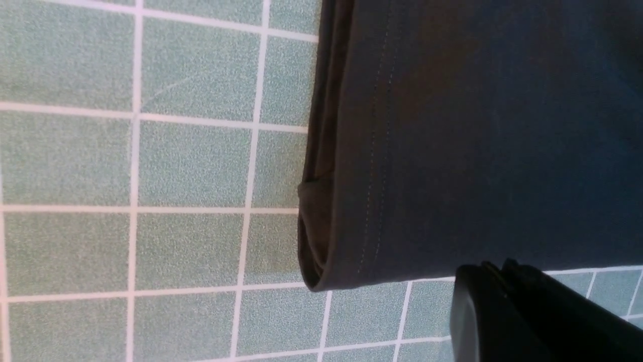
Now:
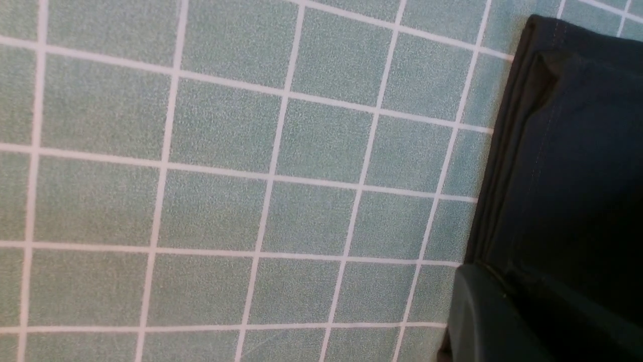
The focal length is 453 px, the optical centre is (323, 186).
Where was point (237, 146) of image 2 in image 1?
[202, 265]
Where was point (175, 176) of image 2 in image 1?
[143, 302]
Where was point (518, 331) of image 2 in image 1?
on the gripper
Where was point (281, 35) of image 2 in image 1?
[237, 159]
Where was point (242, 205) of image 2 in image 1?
[213, 317]
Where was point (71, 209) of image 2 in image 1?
[45, 346]
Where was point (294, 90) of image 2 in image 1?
[255, 206]
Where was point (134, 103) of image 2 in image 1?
[95, 243]
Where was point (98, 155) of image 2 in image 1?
[66, 295]
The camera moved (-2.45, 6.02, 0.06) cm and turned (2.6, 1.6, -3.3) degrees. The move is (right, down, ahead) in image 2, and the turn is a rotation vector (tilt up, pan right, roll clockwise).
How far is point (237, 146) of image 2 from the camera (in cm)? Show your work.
In image 1: (202, 265)
Lens distortion: small
Corrected for the turn = (202, 265) rotated by (-2.6, -1.6, 3.3) degrees = (182, 279)
Parallax in y = 279 - 146 = 133 px
Pixels from centre = 279 - 186 = 93 px
Depth = (focal length × move down - pixels from centre × move ahead) / parallax = (453 × 6.02 - 93 × 0.06) / 133 = (2727.06 - 5.58) / 133 = 2721.48 / 133 = 20.5 cm
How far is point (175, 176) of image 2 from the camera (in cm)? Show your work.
In image 1: (143, 302)
Lens distortion: small
Corrected for the turn = (143, 302) rotated by (-2.6, -1.6, 3.3) degrees = (119, 314)
Parallax in y = 314 - 176 = 138 px
Pixels from centre = 314 - 186 = 128 px
Depth = (focal length × move down - pixels from centre × move ahead) / parallax = (453 × 6.02 - 128 × 0.06) / 138 = (2727.06 - 7.68) / 138 = 2719.38 / 138 = 19.7 cm
